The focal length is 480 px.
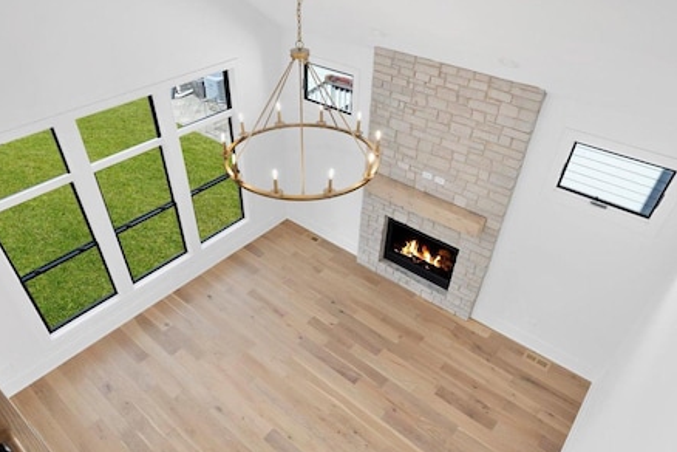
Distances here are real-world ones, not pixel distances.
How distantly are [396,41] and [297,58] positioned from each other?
2058 mm

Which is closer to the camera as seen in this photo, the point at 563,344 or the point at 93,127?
the point at 563,344

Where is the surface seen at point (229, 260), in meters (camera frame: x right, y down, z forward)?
(-1.42, 0.46, 6.17)

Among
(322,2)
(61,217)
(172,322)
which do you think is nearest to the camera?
(322,2)

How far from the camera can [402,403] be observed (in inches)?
180

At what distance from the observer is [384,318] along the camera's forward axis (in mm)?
5472

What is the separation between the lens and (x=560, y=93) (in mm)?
3924

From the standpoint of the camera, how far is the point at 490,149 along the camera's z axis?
4500 millimetres

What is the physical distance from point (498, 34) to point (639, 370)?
2.24 m

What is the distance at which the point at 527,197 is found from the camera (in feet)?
14.8

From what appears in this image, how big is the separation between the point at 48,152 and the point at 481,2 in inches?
336

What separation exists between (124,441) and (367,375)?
233cm

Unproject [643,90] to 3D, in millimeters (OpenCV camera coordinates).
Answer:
(1977, -870, 3262)

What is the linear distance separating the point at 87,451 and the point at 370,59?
452 cm

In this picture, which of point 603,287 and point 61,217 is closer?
point 603,287

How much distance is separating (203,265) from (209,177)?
9.48ft

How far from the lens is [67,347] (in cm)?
470

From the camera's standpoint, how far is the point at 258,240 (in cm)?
653

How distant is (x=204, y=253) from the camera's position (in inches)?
231

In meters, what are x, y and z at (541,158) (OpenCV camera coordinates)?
(1.76, -0.57, 4.29)

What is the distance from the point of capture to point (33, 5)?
11.4 ft

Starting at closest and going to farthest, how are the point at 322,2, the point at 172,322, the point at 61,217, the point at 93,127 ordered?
the point at 322,2 < the point at 172,322 < the point at 61,217 < the point at 93,127
